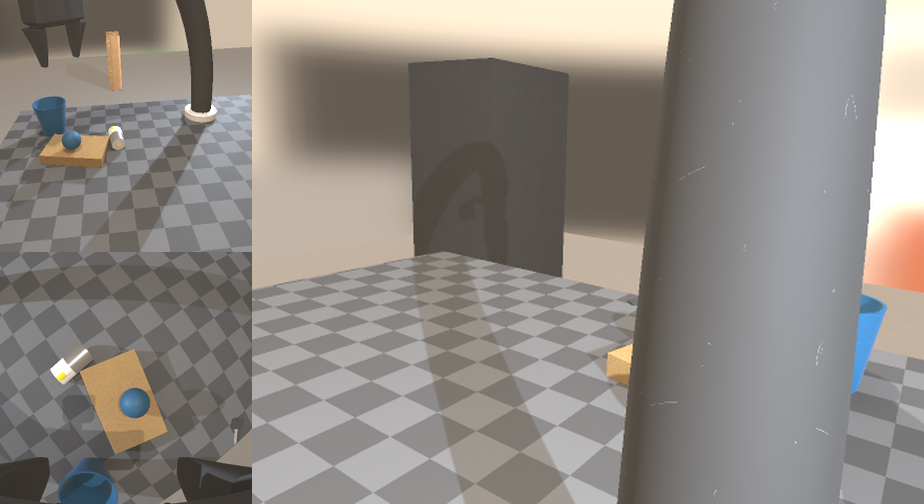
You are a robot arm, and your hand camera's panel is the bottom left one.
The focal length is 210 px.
From the wrist camera, does the key show up left or right of the gripper? Answer: Right!
From the wrist camera, does the cup show up left or right of the gripper? Answer: Left!
From the wrist camera, does the ball show up left or right of the gripper? Answer: Right!
